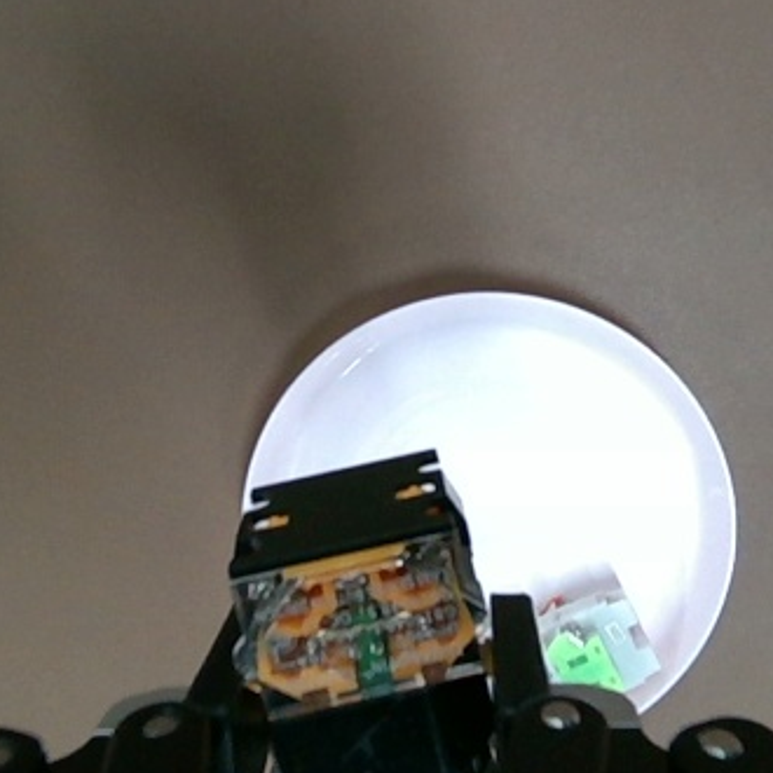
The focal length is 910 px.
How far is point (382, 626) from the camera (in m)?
0.130
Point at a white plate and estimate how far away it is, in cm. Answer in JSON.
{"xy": [584, 462], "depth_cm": 34.7}
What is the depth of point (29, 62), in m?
0.334
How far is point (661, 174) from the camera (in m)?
0.334
